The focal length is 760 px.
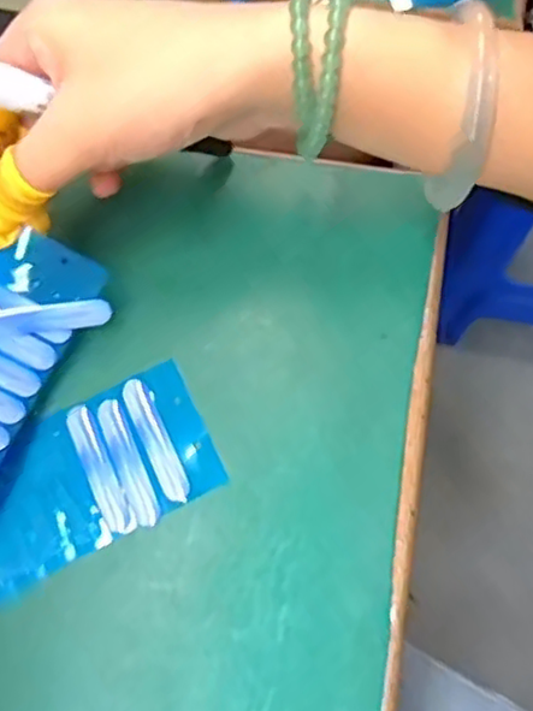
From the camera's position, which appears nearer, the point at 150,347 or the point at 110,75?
the point at 110,75

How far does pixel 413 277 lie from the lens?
1.039 ft

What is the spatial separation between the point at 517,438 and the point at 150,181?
85.1cm

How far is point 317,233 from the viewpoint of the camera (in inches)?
12.76

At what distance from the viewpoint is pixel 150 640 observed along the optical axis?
28.0 centimetres

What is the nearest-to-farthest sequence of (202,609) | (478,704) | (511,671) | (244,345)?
(202,609) < (244,345) < (478,704) < (511,671)

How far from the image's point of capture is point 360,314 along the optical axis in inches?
12.52

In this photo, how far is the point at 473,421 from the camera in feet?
3.431

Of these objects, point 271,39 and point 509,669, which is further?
point 509,669

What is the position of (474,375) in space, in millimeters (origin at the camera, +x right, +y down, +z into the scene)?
(294, 28, 1076)

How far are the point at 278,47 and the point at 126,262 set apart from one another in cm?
12.4

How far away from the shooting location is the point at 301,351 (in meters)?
0.314

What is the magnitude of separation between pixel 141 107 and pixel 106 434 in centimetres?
13.0

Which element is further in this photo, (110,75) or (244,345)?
(244,345)

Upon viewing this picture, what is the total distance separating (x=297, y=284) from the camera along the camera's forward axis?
12.63 inches

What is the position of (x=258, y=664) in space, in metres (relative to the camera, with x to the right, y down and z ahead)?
(-0.003, 0.105, 0.274)

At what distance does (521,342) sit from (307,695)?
0.911 metres

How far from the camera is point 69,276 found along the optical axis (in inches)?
11.50

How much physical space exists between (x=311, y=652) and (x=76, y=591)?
0.087 meters

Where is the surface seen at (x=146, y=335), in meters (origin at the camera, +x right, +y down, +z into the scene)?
(-0.050, -0.009, 0.316)

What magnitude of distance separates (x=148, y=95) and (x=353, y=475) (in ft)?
0.519

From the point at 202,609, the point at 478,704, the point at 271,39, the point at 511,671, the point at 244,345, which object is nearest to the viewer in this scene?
the point at 271,39

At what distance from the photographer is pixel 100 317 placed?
0.296 m
